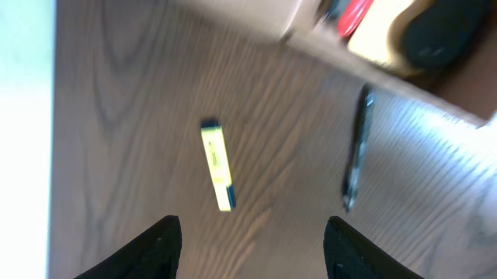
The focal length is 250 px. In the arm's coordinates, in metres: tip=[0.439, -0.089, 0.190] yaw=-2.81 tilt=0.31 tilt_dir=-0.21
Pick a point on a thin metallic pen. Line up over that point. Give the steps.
Thin metallic pen: pixel (366, 99)
Spot straight below the gripper: (297, 119)
Error right in the picture ≈ 0.067 m
Error up in the picture ≈ 0.027 m
Picture right, in the arm's axes = (cos(yaw), sin(yaw)) = (cos(-2.81), sin(-2.81)) = (-0.946, -0.326)
Picture up, in the arm's axes = (-sin(yaw), cos(yaw)) = (0.326, -0.946)
Move = error right × picture right + error up × picture up = 0.067 × (-0.946, -0.326) + 0.027 × (0.326, -0.946) = (-0.055, -0.047) m
Target = tip + move = (0.439, -0.089) + (-0.055, -0.047) = (0.384, -0.136) m
Length of the move = √((-0.055)² + (-0.047)²) = 0.072 m
Lined up before moving (within 0.02 m)? 0.072 ≥ 0.02, so no
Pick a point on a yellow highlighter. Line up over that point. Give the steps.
Yellow highlighter: pixel (213, 139)
Spot straight below the gripper: (297, 119)
Error right in the picture ≈ -0.096 m
Error up in the picture ≈ -0.026 m
Picture right, in the arm's axes = (cos(yaw), sin(yaw)) = (cos(-2.81), sin(-2.81)) = (-0.946, -0.326)
Picture up, in the arm's axes = (-sin(yaw), cos(yaw)) = (0.326, -0.946)
Move = error right × picture right + error up × picture up = -0.096 × (-0.946, -0.326) + (-0.026) × (0.326, -0.946) = (0.082, 0.056) m
Target = tip + move = (0.439, -0.089) + (0.082, 0.056) = (0.521, -0.033) m
Length of the move = √(0.082² + 0.056²) = 0.099 m
Lined up before moving (within 0.02 m)? 0.099 ≥ 0.02, so no
